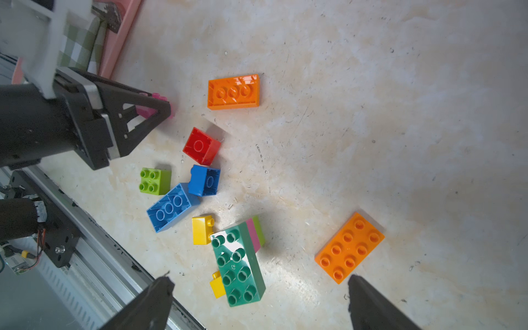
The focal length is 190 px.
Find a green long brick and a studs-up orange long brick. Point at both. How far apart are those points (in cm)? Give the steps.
Green long brick: pixel (242, 280), depth ≈ 16.1 cm
Studs-up orange long brick: pixel (358, 237), depth ≈ 17.9 cm
Difference in the image plane ≈ 11.4 cm
Depth difference = 17.9 - 16.1 = 1.8 cm
Total distance = √(difference in the image plane² + depth difference²) = √(11.4² + 1.8²) = 11.5 cm
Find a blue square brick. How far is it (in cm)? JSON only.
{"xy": [204, 175], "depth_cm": 20.6}
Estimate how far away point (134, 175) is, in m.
0.278
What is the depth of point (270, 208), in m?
0.215
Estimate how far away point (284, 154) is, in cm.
21.0
